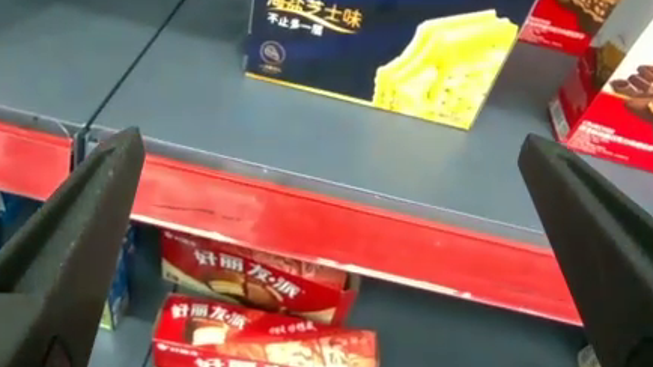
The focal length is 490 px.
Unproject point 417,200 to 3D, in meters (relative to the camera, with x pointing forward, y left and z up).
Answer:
(0.293, -0.053, -0.010)

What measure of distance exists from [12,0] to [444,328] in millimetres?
659

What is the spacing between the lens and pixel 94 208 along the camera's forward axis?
88 mm

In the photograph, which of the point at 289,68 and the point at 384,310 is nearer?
the point at 289,68

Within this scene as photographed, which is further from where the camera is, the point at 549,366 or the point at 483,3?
the point at 549,366

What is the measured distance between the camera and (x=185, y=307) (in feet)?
1.799

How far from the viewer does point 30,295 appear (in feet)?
0.231

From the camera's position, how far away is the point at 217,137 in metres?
0.292

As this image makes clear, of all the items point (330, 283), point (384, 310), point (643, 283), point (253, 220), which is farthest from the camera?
point (384, 310)

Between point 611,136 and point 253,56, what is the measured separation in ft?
0.830

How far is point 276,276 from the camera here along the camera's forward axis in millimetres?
618

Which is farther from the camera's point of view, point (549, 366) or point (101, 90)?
point (549, 366)

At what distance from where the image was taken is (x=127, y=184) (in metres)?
0.106

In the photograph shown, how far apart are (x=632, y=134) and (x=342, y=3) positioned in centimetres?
21.8

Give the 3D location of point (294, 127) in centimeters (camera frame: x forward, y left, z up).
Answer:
(31.4, 2.1, 3.6)

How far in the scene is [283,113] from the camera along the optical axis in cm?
32.1

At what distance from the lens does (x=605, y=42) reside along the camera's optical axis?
33.7 centimetres

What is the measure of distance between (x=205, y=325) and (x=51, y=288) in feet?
1.635

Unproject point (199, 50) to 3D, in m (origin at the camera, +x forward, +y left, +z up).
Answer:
(0.346, 0.092, 0.096)

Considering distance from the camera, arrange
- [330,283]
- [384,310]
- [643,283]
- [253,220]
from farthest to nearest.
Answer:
1. [384,310]
2. [330,283]
3. [253,220]
4. [643,283]

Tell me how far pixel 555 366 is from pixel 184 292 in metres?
0.544

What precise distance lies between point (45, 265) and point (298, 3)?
0.259 metres

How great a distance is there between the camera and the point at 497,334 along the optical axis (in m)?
0.746
